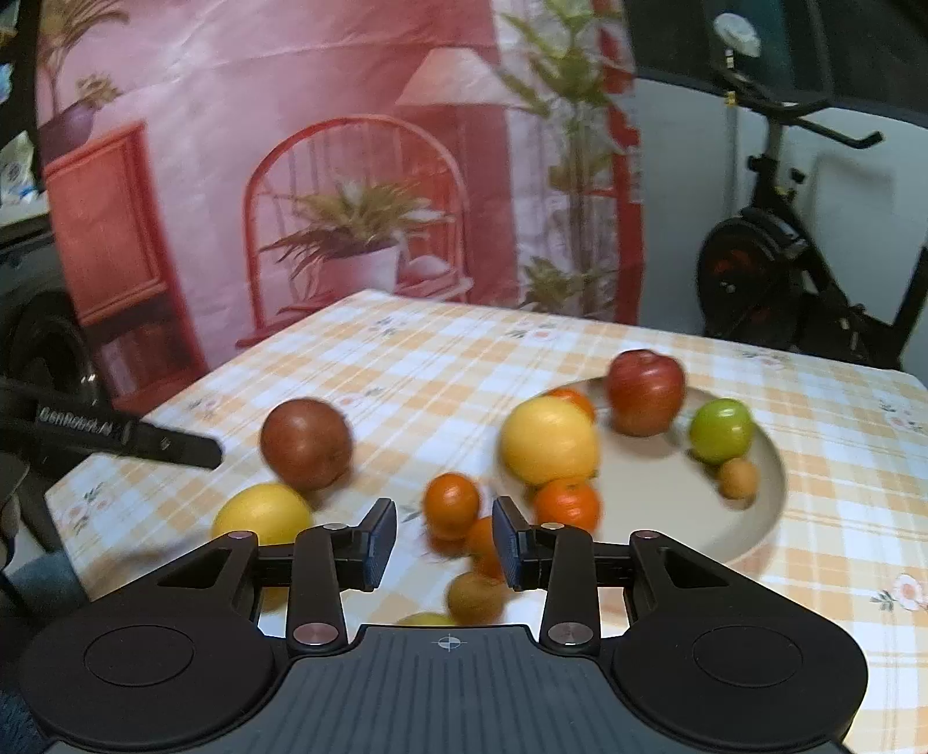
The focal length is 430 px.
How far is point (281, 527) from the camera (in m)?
0.208
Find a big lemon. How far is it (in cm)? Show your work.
Pixel: (549, 441)
Opposite edges: (499, 446), (596, 432)
Apparent span = sqrt((596 - 499)^2 + (446 - 432)^2) = 98 px
True span: about 5.8 cm
Depth = focal length * true span / apparent span = 430 * 5.8 / 98 = 25.4 cm
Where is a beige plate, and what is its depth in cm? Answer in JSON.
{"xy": [649, 482], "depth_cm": 25.5}
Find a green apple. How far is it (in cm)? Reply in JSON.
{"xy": [723, 425], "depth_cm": 23.6}
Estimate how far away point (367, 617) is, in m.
0.203
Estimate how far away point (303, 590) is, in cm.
6.9
